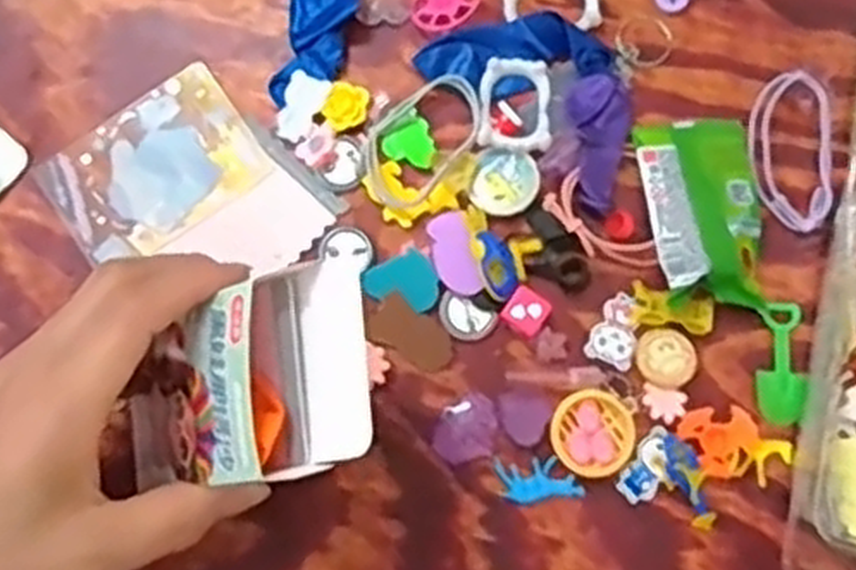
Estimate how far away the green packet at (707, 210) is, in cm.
42.9
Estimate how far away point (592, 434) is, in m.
0.408
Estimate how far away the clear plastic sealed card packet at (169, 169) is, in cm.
44.7
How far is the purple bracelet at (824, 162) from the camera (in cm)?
43.9
